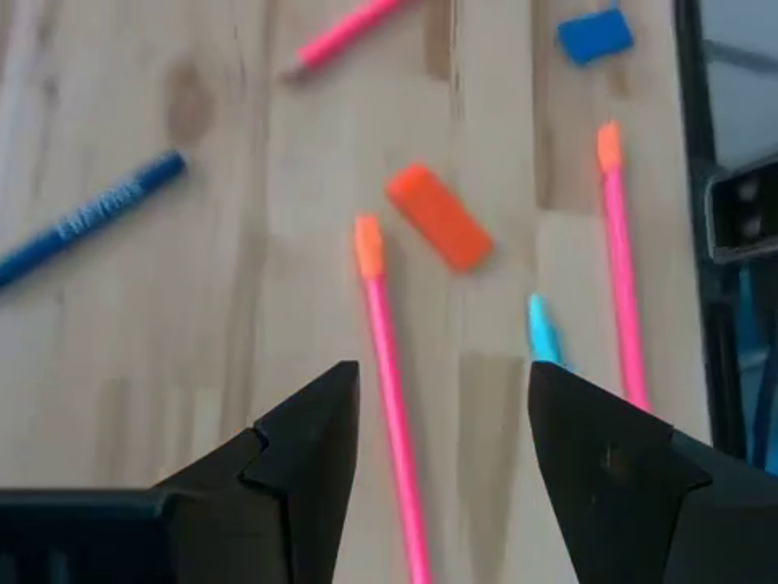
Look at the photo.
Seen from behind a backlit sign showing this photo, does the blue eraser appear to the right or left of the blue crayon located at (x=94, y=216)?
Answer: left
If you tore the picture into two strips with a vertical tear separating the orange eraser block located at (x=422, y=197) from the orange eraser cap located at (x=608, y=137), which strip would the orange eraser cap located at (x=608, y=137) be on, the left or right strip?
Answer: right
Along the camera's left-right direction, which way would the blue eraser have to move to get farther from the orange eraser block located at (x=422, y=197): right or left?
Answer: right
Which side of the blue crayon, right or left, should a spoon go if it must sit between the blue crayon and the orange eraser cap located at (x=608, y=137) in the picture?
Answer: right
